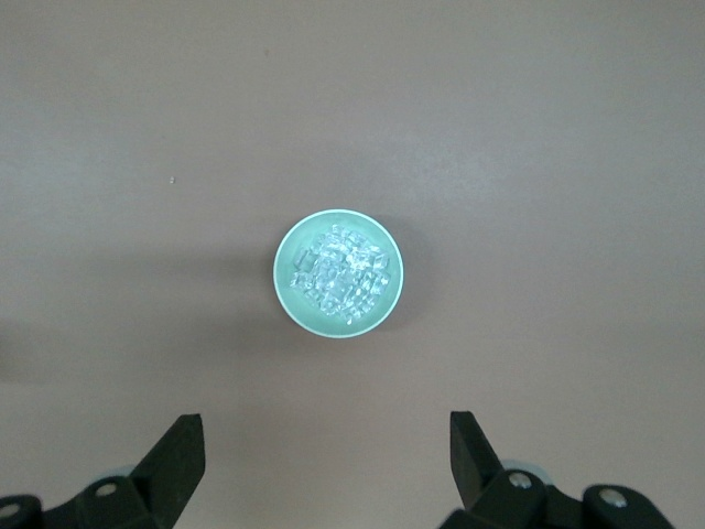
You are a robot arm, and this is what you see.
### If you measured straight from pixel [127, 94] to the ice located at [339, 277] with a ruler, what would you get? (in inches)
12.4 inches

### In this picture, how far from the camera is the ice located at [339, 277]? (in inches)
18.5 inches

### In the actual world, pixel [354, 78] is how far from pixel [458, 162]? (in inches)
5.8 inches

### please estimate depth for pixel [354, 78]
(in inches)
18.4 inches

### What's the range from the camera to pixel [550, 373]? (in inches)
19.8 inches

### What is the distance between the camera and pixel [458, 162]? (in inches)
18.7 inches

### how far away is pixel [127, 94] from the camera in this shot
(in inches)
18.7 inches

